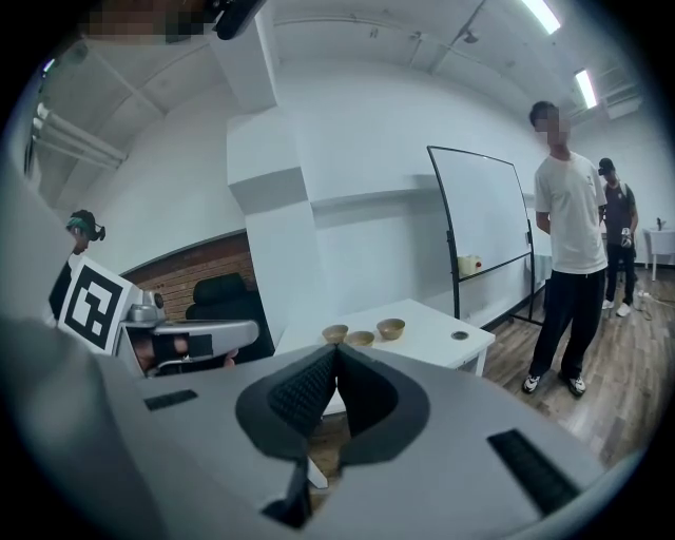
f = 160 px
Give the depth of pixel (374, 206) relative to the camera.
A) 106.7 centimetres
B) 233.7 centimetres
A)
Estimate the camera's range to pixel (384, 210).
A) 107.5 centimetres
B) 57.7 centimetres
A)
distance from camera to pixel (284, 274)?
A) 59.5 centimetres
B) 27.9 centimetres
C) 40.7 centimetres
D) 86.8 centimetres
D)
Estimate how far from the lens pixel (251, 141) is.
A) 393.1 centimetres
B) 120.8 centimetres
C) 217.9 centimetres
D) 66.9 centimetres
D)
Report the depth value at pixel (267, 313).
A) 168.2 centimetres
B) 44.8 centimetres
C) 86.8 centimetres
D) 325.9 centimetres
C)
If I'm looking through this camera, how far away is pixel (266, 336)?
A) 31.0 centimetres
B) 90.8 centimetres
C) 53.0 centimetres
B)
